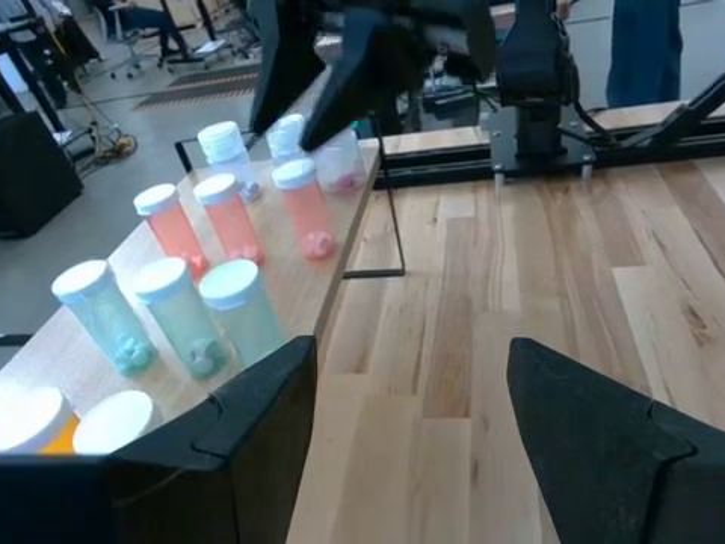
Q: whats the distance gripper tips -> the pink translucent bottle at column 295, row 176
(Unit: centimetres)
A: My estimate: 21.6 cm.
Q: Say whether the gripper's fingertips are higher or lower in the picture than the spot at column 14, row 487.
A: In the picture, the gripper's fingertips appear higher than the spot at column 14, row 487.
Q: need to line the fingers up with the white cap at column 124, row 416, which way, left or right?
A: Left, judging by the image.
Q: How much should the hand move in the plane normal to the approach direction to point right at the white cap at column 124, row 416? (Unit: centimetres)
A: It's 9.5 cm left and 4.4 cm down in the gripper's frame.
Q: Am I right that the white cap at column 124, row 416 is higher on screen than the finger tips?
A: No.
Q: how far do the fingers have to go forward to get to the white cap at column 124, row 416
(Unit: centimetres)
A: Roughly 4.0 cm ahead of the tips.
